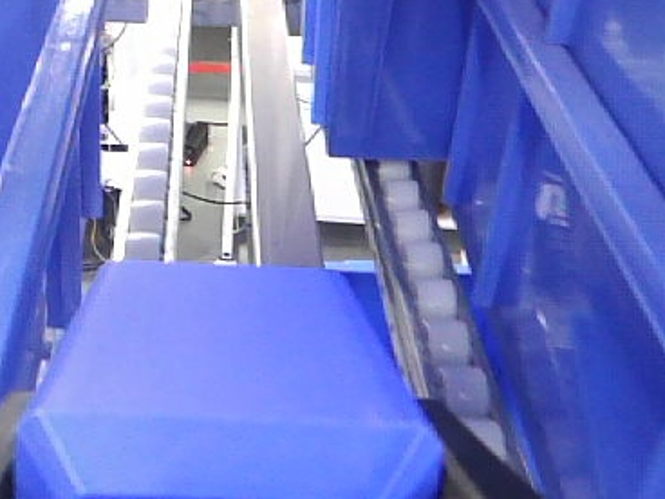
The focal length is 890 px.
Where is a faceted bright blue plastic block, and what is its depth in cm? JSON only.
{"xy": [230, 461], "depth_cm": 8.6}
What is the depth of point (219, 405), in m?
0.10
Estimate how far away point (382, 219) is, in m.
0.61
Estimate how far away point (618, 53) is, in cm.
35.2
